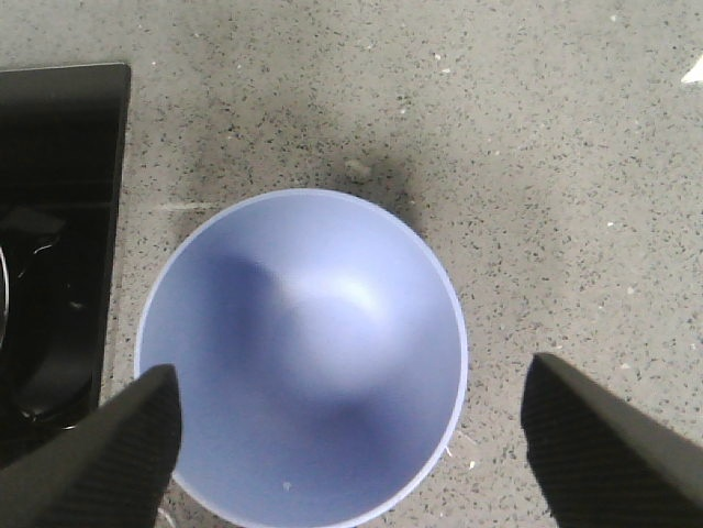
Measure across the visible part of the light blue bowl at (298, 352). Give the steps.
Physical size ≈ 14.9 cm
Edge pixels: (135, 358), (467, 358)
Size in the image = 467 - 135 = 332 px
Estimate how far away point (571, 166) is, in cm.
31.1
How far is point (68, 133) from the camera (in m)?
0.36
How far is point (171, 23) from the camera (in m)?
0.37
